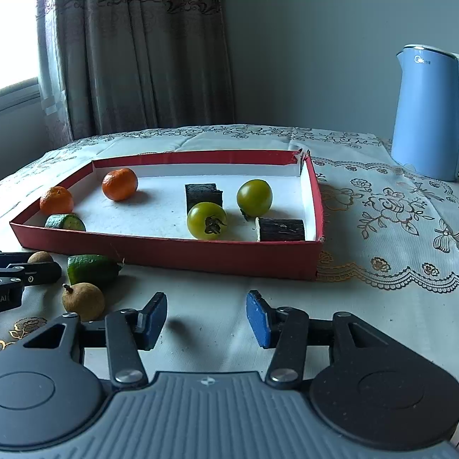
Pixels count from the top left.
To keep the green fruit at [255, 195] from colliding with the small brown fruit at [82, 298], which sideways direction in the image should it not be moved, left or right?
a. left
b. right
a. left
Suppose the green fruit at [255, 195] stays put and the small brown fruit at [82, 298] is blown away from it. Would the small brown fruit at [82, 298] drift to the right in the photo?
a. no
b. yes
a. no
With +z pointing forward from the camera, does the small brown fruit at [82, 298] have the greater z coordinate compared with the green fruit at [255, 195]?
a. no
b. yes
a. no
